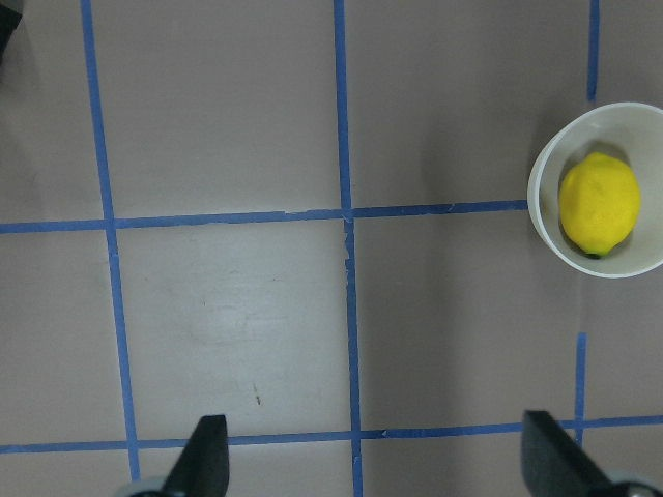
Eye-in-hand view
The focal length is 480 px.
what's the in-plane offset to the lemon at (599, 203) from the tool tip's line
Use mm. Count right and up as positive.
218, 69
Robot, how far forward along the tool axis is the lemon at (599, 203) from your fingertips? Use mm.
272
